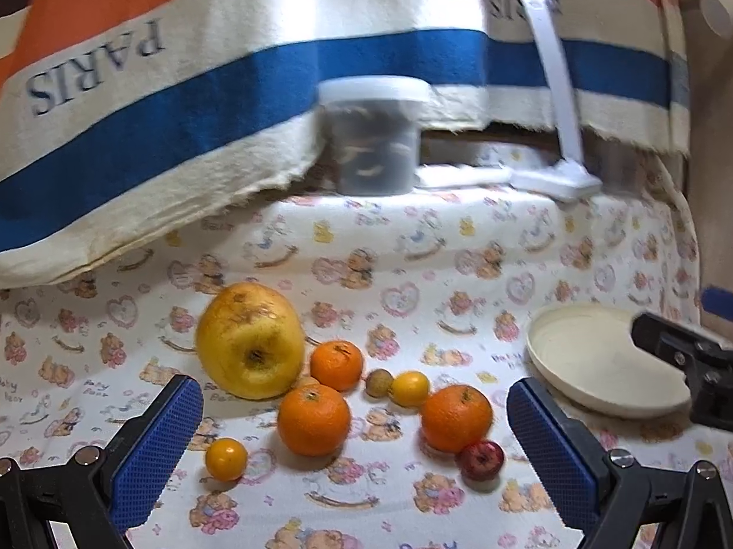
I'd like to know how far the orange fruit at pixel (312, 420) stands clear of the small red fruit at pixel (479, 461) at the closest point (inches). 2.8 inches
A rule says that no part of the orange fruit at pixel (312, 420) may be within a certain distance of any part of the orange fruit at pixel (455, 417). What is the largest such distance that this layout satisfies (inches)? 1.8 inches
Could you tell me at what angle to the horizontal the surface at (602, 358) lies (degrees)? 3°
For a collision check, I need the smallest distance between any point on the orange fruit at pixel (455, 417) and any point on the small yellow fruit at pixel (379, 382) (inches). 2.0 inches
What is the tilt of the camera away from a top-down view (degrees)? 70°
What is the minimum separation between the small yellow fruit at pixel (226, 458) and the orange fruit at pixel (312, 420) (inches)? 1.0 inches
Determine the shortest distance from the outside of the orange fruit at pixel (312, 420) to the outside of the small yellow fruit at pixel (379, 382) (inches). 1.9 inches
